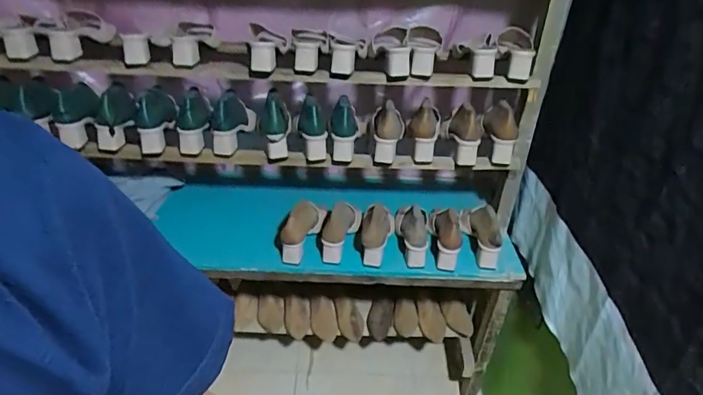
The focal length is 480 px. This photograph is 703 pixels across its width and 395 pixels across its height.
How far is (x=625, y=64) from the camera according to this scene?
0.940 m

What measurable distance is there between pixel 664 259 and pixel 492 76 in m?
0.533

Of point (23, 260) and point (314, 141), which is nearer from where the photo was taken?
point (23, 260)

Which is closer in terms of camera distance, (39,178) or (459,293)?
(39,178)

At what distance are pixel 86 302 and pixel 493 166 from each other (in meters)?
1.107

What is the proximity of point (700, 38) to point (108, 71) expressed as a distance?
1.131 m

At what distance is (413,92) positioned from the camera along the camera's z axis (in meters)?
1.336

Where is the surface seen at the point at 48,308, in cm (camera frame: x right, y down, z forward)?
(-13.1, 4.8, 21.0)

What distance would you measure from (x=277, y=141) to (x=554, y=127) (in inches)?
26.73

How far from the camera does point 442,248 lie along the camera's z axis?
122.4 centimetres

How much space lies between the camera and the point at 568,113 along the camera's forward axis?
3.741 ft

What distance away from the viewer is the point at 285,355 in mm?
1771

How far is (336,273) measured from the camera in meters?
1.225

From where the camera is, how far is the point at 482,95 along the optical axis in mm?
1185

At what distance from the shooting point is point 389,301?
1605 mm

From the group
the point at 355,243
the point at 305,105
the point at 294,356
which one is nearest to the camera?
the point at 305,105

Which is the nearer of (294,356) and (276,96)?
(276,96)

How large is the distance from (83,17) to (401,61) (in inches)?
30.50

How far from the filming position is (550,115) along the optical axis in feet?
3.932

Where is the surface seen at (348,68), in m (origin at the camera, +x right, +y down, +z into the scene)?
(-0.006, -0.274, 1.031)

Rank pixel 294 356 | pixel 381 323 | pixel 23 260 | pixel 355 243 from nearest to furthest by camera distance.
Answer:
1. pixel 23 260
2. pixel 355 243
3. pixel 381 323
4. pixel 294 356

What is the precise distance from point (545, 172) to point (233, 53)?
86.6cm

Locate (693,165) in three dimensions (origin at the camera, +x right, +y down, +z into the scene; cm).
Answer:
(51.3, -4.7, 72.6)
